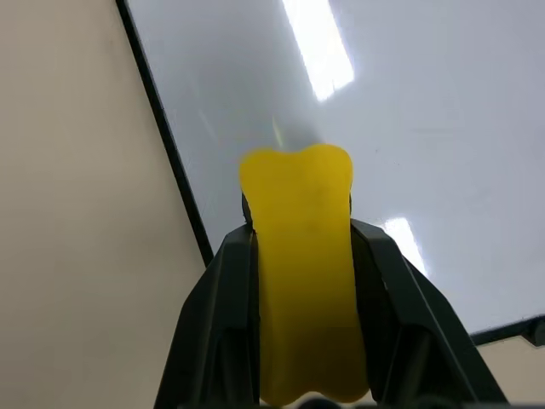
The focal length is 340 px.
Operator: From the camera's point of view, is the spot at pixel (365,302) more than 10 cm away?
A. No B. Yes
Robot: A. No
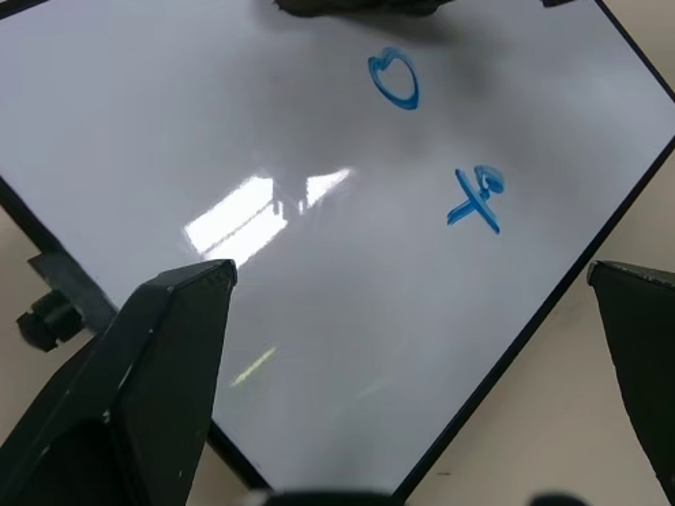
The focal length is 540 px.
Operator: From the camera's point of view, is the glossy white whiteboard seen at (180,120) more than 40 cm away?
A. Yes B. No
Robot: B. No
